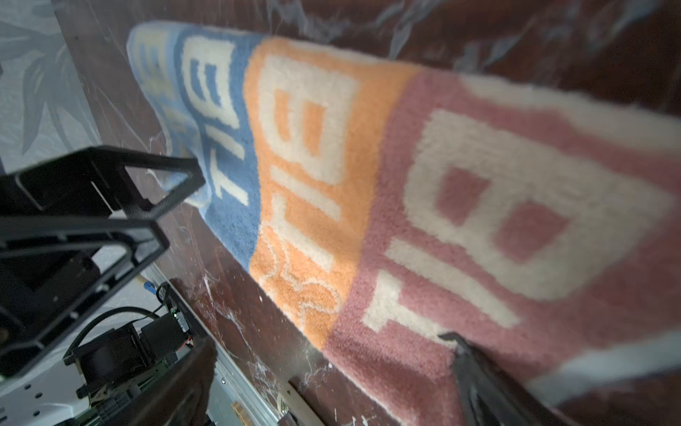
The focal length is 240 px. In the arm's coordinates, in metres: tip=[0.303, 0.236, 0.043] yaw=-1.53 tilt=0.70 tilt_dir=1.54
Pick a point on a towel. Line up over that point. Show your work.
Towel: pixel (419, 201)
Going straight down, the gripper lands at: (366, 308)
Error right in the image ≈ 0.017 m
Error up in the image ≈ 0.055 m
Image right, in the arm's axes = (cos(yaw), sin(yaw)) = (cos(-1.53), sin(-1.53)) = (0.041, -0.999)
Image up, in the arm's axes = (-sin(yaw), cos(yaw)) = (0.999, 0.041)
Move = error right × image right + error up × image up = 0.017 × (0.041, -0.999) + 0.055 × (0.999, 0.041) = (0.056, -0.015) m
Goal = tip + move = (0.303, 0.236) + (0.056, -0.015) = (0.359, 0.221) m
Distance to move = √(0.056² + (-0.015)²) = 0.058 m
Lined up already (within 0.02 m)? 0.058 ≥ 0.02, so no
